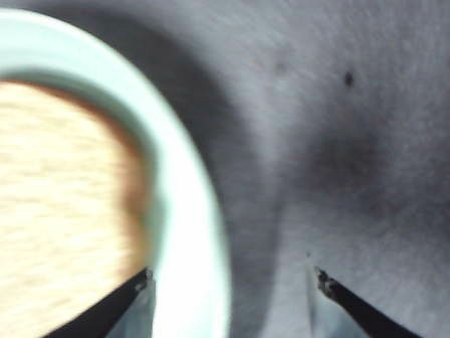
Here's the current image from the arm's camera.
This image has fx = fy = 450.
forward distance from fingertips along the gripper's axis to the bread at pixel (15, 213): 5.0cm
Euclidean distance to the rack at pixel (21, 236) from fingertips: not in the image
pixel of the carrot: not in the image
